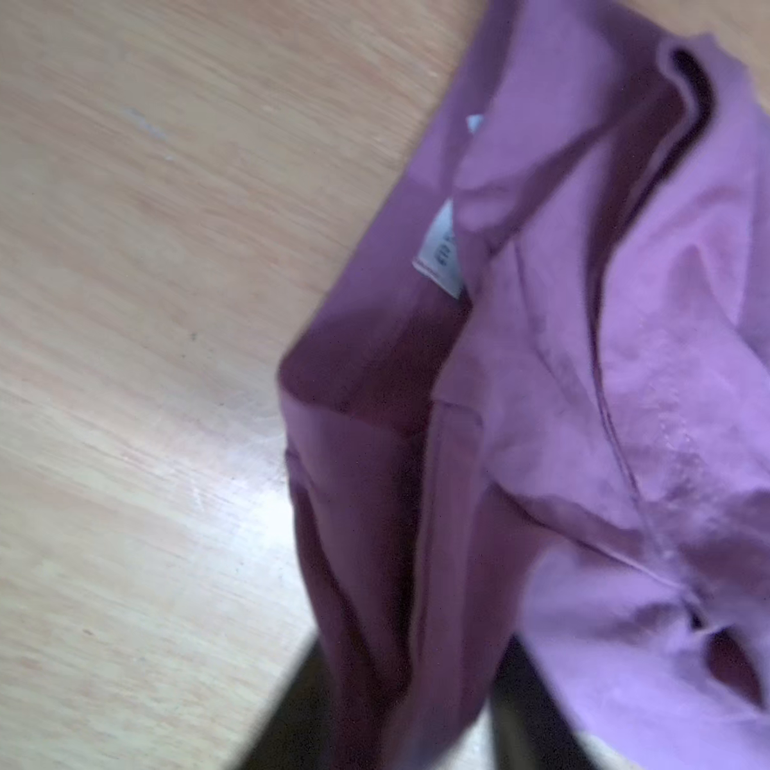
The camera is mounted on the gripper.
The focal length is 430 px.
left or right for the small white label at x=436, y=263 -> right
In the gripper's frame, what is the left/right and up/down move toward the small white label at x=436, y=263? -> 0.011 m right, then 0.061 m up
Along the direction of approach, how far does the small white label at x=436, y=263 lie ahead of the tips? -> 0.068 m
